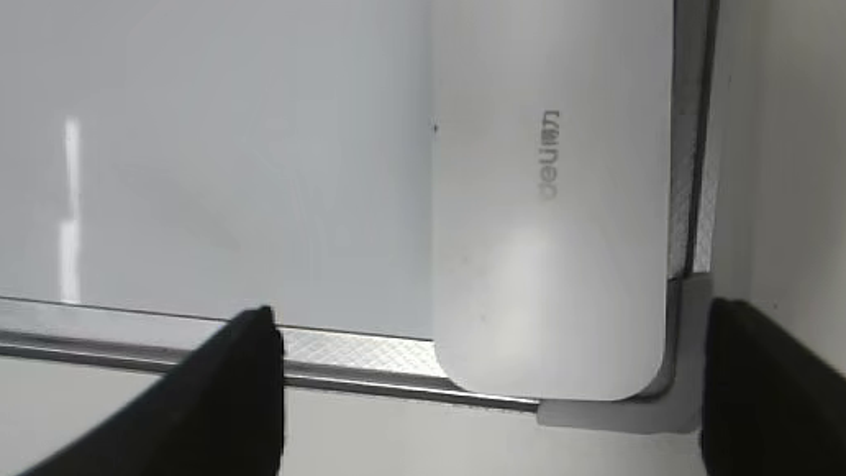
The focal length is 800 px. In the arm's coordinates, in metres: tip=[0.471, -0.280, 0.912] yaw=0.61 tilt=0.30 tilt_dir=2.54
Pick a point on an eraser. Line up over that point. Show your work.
Eraser: at (543, 140)
Going straight down, the gripper lands at: (521, 225)
Gap right in the picture ≈ 0.006 m
Gap up in the picture ≈ 0.024 m
Picture right, in the arm's axes = (cos(yaw), sin(yaw)) = (cos(0.61), sin(0.61)) = (0.820, 0.573)
Picture up, in the arm's axes = (-sin(yaw), cos(yaw)) = (-0.573, 0.820)
Move = gap right × picture right + gap up × picture up = 0.006 × (0.820, 0.573) + 0.024 × (-0.573, 0.820) = (-0.009, 0.023) m
Target = tip + move = (0.471, -0.280) + (-0.009, 0.023) = (0.462, -0.257) m
Length of the move = √((-0.009)² + 0.023²) = 0.025 m
Lined up before the move (within 0.02 m)? 0.025 ≥ 0.02, so no
